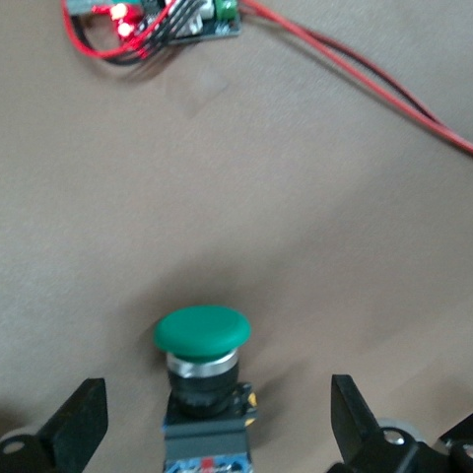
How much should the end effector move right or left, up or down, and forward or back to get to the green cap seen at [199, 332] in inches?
left 0.3 in; up 1.1 in; back 0.5 in
